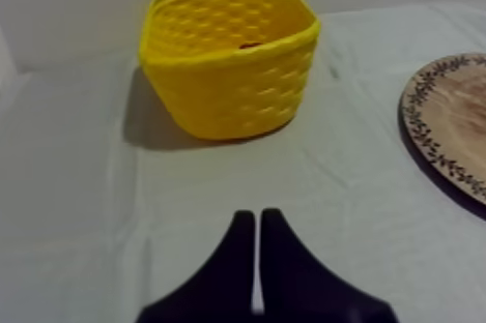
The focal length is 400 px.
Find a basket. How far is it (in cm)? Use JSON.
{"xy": [229, 59], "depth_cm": 36.9}
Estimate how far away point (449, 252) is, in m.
0.302
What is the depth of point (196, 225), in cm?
36.1
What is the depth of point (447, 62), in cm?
50.5
